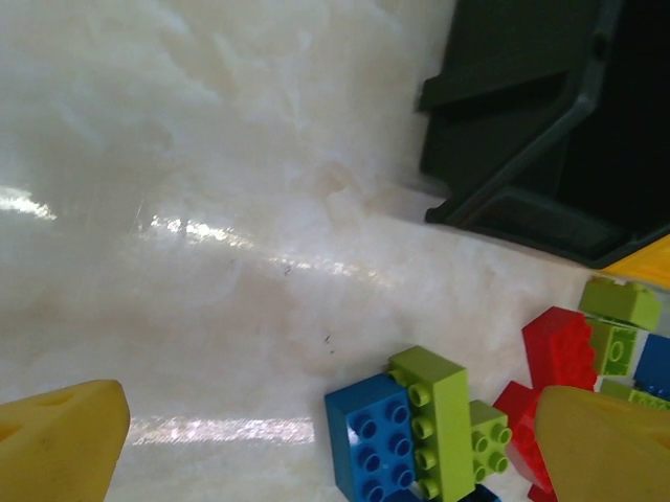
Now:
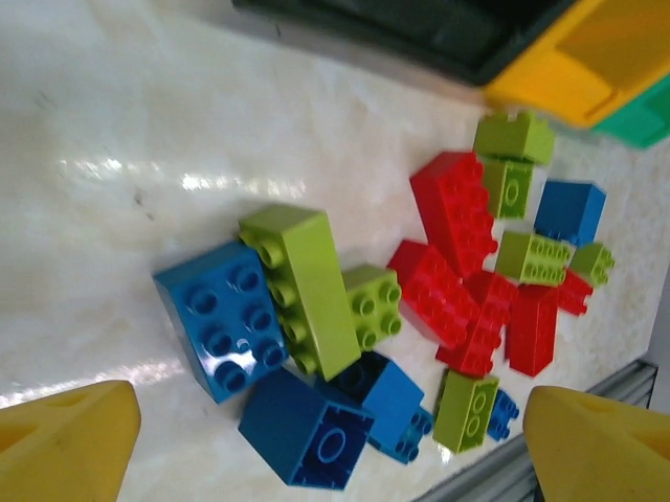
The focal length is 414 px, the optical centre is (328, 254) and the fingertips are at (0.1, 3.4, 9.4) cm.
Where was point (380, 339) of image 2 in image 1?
[488, 474]
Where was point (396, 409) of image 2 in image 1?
out of view
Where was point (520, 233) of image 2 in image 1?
[620, 386]
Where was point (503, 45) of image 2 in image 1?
[620, 246]
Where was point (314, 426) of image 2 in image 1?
out of view
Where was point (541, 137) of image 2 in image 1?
[647, 309]
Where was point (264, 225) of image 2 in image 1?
[414, 369]
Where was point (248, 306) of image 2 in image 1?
[394, 435]
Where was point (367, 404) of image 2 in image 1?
out of view
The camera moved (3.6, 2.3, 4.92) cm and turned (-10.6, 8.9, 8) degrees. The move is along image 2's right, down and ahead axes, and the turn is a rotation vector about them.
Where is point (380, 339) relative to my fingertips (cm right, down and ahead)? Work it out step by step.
In image 1: (488, 474)
Lens distortion: small
With the camera's turn undone = (488, 474) rotated by (10.6, -8.9, -8) degrees = (430, 359)
Shift in x = 430 - 380 = 50 px
Pixels from centre = 430 - 328 = 102 px
Depth = (focal length · move right - pixels from centre · move ahead) / shift = (414 · 3.6 - 102 · 4.92) / 50 = (1490.4 - 501.84) / 50 = 988.56 / 50 = 19.8 cm
Right of the camera = (x - centre x) · depth / focal length = (380 - 328) · 19.8 / 414 = 2.5 cm
Down from the camera = (y - centre y) · depth / focal length = (339 - 254) · 19.8 / 414 = 4.1 cm
Offset = (right, down, depth) - fingertips = (2.5, 4.1, 19.8) - (0.1, 3.4, 9.4) = (2.4, 0.7, 10.4) cm
Is that point where the fingertips would close? no
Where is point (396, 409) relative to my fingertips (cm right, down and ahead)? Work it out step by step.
In image 1: out of view, so can't triangulate
Depth by eye ≈ 19.0 cm
Right of the camera = (x - centre x) · depth / focal length = (396 - 328) · 19.0 / 414 = 3.1 cm
Down from the camera = (y - centre y) · depth / focal length = (409 - 254) · 19.0 / 414 = 7.1 cm
Offset = (right, down, depth) - fingertips = (3.1, 7.1, 19.0) - (0.1, 3.4, 9.4) = (3.0, 3.7, 9.6) cm
Is that point where the fingertips would close? no
